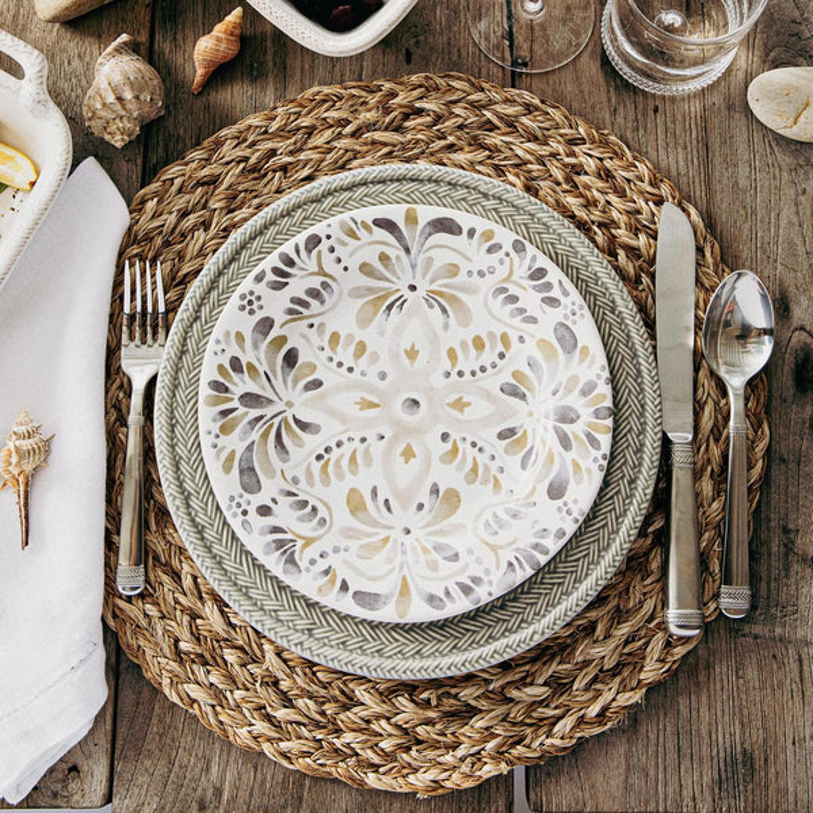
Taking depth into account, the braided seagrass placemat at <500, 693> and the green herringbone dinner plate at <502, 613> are 5.5 centimeters apart.
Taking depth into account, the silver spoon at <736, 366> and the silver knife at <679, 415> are 4.6 centimeters apart.
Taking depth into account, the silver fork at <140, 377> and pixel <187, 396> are 3.8 centimeters apart.
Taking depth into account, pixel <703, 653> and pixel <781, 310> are 20.3 centimeters apart.
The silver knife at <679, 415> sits 66.6 centimeters from the camera.
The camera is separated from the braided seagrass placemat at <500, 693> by 66.3 centimeters.
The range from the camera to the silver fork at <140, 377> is 67.7 centimeters.
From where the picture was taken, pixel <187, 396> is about 65.6 centimeters away.
